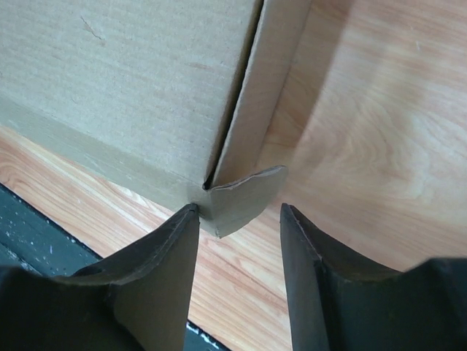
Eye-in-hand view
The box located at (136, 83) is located 69 mm from the end effector's fingertips.
